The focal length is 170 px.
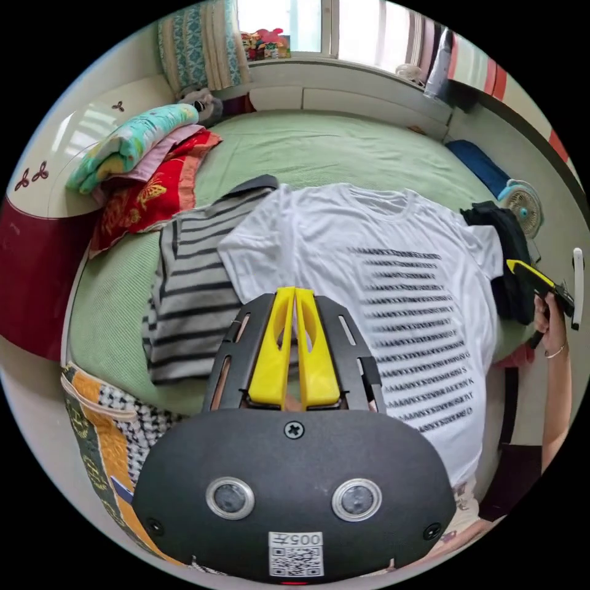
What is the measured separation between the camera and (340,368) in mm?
73

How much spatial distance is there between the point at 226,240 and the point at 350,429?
1.115ft

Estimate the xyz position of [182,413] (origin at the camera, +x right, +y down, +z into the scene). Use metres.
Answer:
(-0.248, 0.249, 0.274)

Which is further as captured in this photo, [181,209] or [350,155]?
[350,155]

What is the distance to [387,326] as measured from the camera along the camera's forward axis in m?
0.320

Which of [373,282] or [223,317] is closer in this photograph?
[223,317]

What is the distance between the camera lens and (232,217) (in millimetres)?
335

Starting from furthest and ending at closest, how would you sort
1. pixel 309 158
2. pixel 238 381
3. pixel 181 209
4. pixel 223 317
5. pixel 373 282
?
pixel 309 158 > pixel 181 209 > pixel 373 282 > pixel 223 317 > pixel 238 381

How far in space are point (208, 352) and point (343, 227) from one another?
0.392 meters

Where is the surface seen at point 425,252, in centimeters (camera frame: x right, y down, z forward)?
(34.3, -12.4, 37.3)

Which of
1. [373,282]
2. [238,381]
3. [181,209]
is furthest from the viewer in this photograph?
[181,209]

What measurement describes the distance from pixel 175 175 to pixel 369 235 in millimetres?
649

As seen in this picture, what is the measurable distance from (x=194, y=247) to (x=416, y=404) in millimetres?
555

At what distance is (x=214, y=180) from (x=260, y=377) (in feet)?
2.227

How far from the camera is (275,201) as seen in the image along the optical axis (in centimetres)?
33.5

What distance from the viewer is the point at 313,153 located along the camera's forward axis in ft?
1.749

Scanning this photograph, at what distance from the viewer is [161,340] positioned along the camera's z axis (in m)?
0.234

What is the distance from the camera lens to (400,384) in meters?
0.286

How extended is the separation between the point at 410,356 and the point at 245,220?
44.3 centimetres

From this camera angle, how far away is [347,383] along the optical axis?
67 millimetres

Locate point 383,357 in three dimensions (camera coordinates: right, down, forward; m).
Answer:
(0.171, 0.117, 0.304)

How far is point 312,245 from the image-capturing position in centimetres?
36.2
